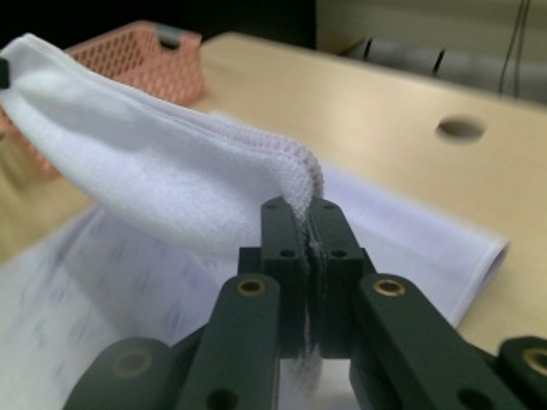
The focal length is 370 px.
1. Tell me the distance from the camera to the towel at (151,171). A rough figure will do.
17 cm
2. For this image, determine the depth of the surface at (233,325). A rough figure will do.
6 cm
3. Which is nearer in depth, the surface at (241,52) or the surface at (472,29)?
the surface at (241,52)
